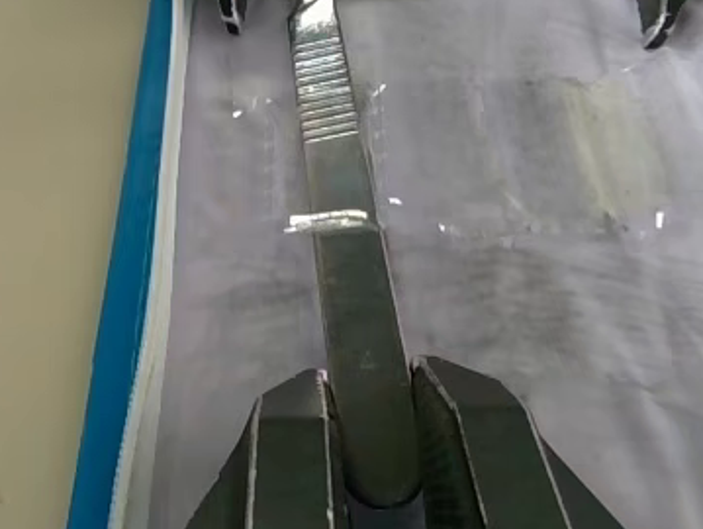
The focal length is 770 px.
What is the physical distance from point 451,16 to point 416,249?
0.157 ft

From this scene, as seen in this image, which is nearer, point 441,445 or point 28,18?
point 441,445

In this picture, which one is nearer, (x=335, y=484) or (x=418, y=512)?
(x=335, y=484)

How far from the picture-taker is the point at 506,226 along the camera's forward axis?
0.374 ft

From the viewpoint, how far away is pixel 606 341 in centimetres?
10.5

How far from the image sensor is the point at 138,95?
0.132m

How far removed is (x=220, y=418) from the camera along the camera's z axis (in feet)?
0.313

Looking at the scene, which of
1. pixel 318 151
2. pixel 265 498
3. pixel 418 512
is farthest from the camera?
pixel 318 151

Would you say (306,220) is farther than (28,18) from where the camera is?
No

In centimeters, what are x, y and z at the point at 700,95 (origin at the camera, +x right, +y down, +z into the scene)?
(5.5, -2.6, 12.7)

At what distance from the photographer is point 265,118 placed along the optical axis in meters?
0.123

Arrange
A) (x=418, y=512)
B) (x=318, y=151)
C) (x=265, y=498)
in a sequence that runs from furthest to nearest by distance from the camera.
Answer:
1. (x=318, y=151)
2. (x=418, y=512)
3. (x=265, y=498)

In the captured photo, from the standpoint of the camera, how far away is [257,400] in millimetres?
93

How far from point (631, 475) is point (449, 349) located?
0.090ft

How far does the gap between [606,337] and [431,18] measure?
0.063m

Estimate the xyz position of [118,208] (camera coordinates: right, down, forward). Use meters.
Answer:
(-0.037, -0.009, 0.119)

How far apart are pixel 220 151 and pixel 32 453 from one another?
0.173ft

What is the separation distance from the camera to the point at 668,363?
10.3cm

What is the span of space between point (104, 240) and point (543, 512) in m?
0.079

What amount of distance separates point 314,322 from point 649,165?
0.057 metres

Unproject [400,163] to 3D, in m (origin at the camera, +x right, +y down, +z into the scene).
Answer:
(0.007, -0.015, 0.119)

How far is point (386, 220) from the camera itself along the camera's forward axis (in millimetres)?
113

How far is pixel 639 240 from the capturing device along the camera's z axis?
0.113 metres
